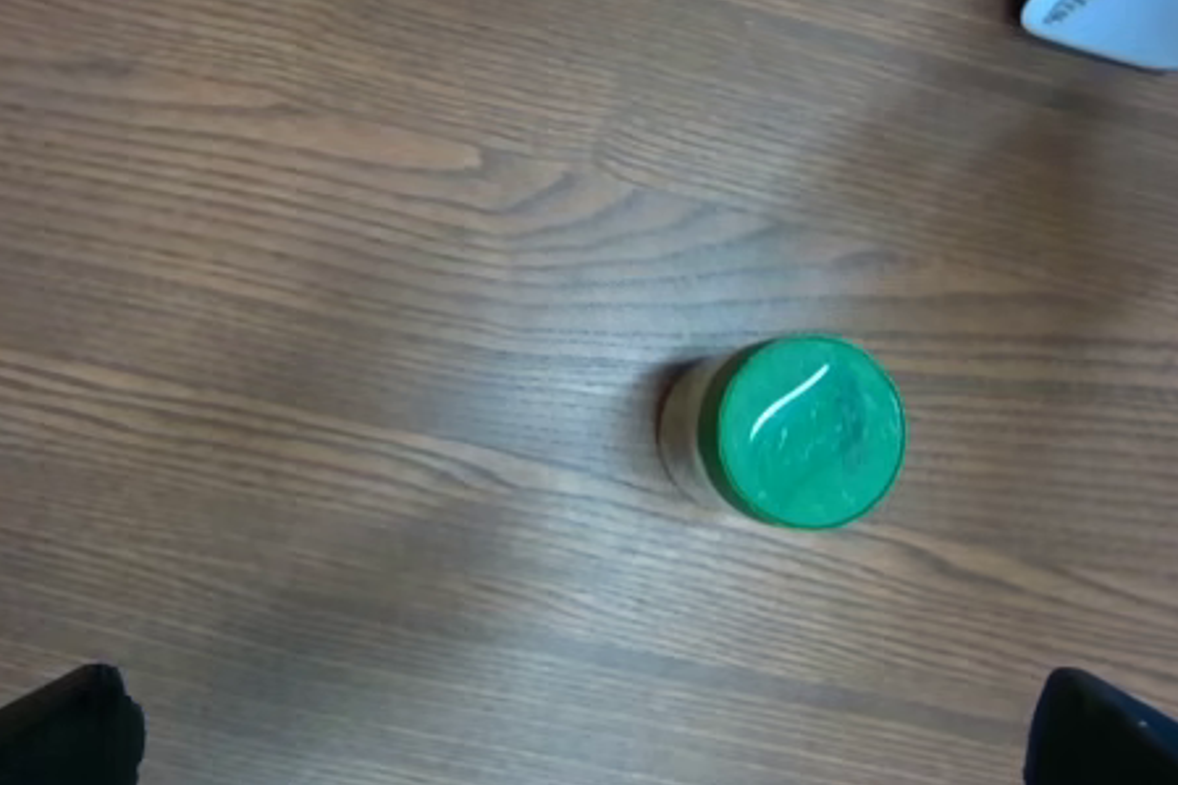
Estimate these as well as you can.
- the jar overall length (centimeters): 9.1
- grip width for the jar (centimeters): 6.1
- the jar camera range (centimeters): 28.0
